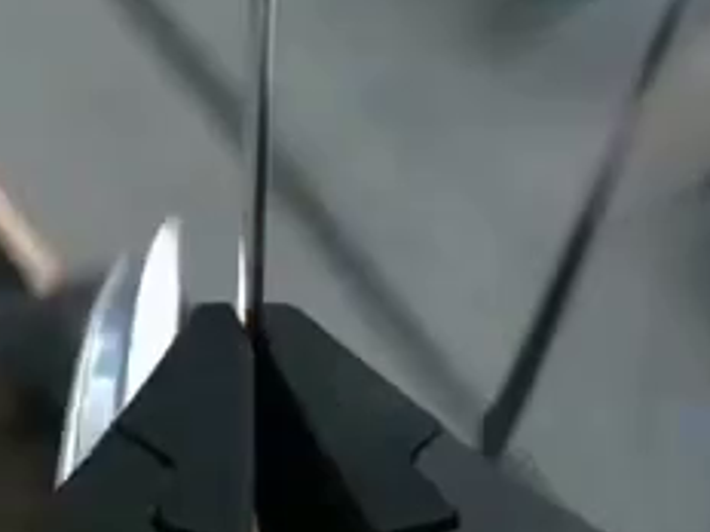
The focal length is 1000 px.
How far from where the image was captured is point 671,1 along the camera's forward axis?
406.9 cm

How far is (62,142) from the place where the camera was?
1.529 metres

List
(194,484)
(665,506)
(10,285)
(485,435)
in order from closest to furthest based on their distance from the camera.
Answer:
(194,484), (10,285), (485,435), (665,506)

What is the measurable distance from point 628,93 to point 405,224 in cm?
165.8

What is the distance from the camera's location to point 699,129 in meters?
3.776

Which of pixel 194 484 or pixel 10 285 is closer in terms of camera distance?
pixel 194 484

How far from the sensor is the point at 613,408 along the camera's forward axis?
2416 millimetres

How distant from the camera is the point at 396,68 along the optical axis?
7.953 ft

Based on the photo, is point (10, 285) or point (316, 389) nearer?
point (316, 389)

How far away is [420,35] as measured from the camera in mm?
2609

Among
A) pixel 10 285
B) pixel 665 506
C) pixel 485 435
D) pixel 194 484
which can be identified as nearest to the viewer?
pixel 194 484

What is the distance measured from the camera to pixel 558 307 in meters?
2.442

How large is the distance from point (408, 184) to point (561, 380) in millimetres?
537

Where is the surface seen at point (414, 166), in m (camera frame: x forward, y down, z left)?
(2.276, -0.224, -0.123)

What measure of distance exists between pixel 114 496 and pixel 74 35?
5.622 feet

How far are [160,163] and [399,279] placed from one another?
583 mm

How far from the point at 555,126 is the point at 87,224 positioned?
177.0cm

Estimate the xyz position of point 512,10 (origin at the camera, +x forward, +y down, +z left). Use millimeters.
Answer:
(3123, -783, -466)

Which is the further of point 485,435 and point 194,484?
point 485,435

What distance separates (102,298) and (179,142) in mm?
1514

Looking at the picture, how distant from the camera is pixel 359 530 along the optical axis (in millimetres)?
66

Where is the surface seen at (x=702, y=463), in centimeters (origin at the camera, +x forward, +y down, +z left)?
(259.6, 45.8, -79.7)

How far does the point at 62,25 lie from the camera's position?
5.400 feet
